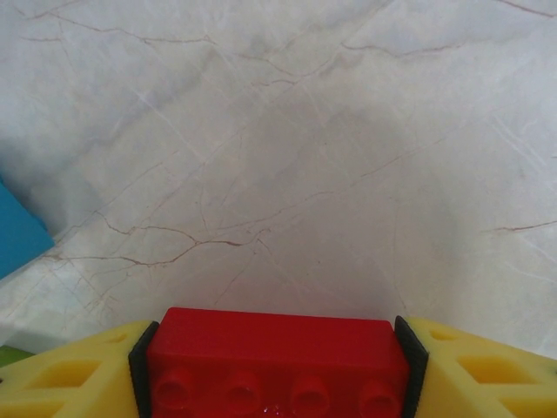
Operator: Camera distance of the spot at pixel (x=258, y=181)?
Robot: about 0.09 m
Operator: Could you estimate how far the worktop at pixel (x=287, y=157) is from the camera?
Robot: about 0.08 m
Operator: how far between the worktop at pixel (x=287, y=157) and the red brick at pixel (x=274, y=344)
Robot: about 0.05 m
